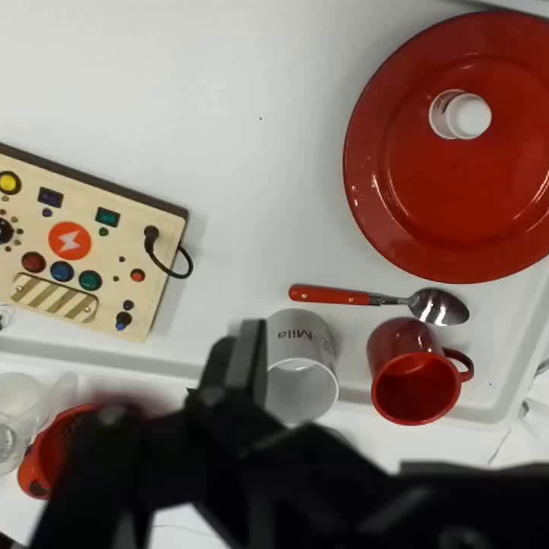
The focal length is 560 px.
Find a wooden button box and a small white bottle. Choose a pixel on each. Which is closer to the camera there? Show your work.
Wooden button box: pixel (67, 245), depth ≈ 54.3 cm
Small white bottle: pixel (466, 117), depth ≈ 46.8 cm
Depths: 46.8 < 54.3
Answer: small white bottle
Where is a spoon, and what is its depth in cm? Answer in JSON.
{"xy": [332, 296], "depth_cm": 59.9}
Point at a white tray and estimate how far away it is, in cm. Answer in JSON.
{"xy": [249, 153], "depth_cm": 53.8}
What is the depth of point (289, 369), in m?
0.642
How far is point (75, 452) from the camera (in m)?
0.098
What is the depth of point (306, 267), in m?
0.591
